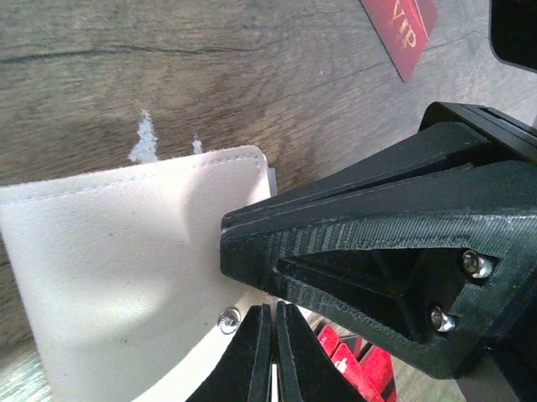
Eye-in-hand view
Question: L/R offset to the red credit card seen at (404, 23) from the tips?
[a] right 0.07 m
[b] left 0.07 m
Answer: a

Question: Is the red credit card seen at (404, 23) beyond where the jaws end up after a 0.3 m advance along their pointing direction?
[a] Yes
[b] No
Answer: b

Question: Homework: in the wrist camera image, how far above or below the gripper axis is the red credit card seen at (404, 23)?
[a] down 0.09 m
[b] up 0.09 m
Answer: b

